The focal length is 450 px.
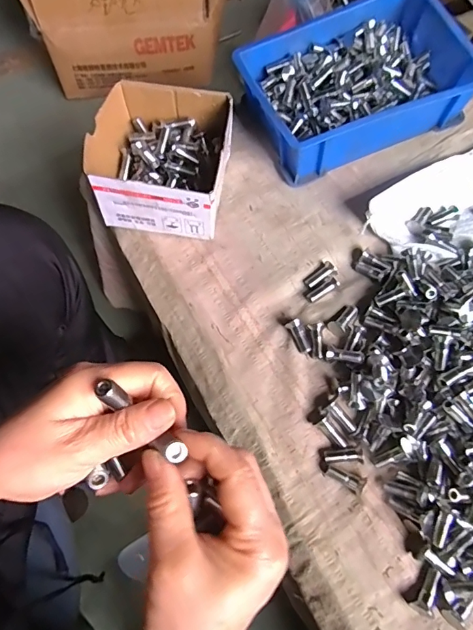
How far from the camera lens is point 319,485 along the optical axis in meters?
0.405

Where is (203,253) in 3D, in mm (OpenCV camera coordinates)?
(-38, -70, 509)

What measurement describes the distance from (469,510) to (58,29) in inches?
42.23

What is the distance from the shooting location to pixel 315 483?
1.330 ft

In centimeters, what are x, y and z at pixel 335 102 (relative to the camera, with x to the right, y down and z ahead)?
(11.9, -25.6, 53.8)

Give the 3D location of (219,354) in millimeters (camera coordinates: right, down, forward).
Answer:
(-17, 40, 452)

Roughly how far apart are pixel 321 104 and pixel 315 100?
10 mm

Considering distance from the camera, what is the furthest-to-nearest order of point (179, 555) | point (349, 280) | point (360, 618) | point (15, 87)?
1. point (15, 87)
2. point (349, 280)
3. point (360, 618)
4. point (179, 555)

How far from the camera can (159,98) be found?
518mm

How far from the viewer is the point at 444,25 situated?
0.532 m

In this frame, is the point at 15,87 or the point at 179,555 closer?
the point at 179,555

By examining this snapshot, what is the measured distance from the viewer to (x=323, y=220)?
52.8 centimetres

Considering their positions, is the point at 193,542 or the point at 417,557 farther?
the point at 417,557

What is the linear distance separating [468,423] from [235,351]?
0.228 meters

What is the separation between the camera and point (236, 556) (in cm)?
20.5

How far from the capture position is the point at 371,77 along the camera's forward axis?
1.798 feet

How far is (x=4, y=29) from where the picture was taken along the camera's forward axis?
1187mm

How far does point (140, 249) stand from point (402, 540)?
393mm

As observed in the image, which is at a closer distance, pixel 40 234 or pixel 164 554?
pixel 164 554

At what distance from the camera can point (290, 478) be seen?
403 millimetres

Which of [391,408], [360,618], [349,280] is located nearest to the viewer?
[360,618]

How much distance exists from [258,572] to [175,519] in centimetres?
4.5
